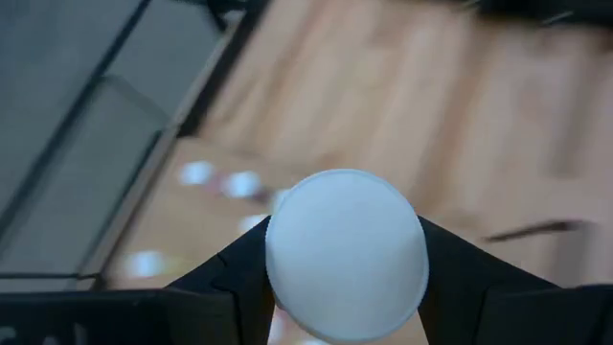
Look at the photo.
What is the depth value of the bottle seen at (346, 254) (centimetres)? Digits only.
8.1
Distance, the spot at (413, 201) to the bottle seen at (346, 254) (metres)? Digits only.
0.330
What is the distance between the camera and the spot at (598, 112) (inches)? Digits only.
15.0
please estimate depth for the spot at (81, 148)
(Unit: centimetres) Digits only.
155.7
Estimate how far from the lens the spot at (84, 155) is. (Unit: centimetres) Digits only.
154.1
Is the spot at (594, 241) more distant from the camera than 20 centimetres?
Yes
